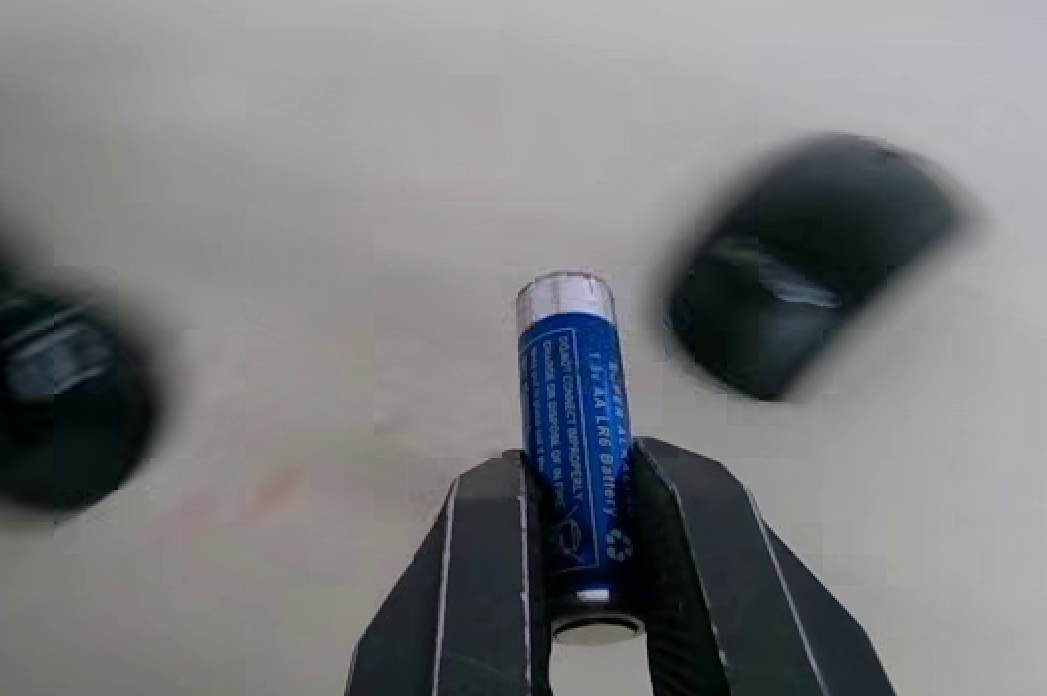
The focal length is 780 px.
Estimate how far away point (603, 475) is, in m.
0.09
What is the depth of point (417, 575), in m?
0.07
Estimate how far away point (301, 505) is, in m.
0.19
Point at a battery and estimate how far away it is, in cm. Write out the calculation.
Position in the image: (571, 361)
Opposite edges: (528, 460), (630, 455)
Size in pixels = √((630 - 528)² + (460 - 455)²) = 102 px
Actual size ≈ 1.2 cm
Distance from the camera = focal length × actual size / size in pixels = 780 × 1.2 / 102 = 9.2 cm
